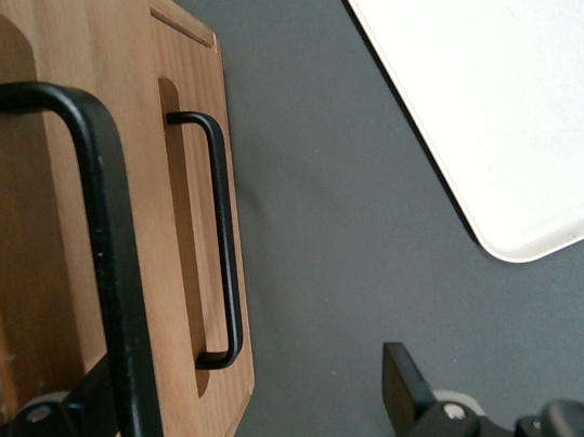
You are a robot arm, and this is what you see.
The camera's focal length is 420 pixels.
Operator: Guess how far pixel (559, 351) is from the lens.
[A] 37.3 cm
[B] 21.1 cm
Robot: [A]
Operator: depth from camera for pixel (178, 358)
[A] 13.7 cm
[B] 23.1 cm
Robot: [B]
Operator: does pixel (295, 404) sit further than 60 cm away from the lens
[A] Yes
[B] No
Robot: [B]
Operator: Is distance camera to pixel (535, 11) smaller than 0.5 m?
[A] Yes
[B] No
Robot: [A]
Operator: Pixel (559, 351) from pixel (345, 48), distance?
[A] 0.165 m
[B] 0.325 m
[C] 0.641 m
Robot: [B]
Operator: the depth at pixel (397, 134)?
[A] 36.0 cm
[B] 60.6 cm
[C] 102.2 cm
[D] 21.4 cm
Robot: [A]
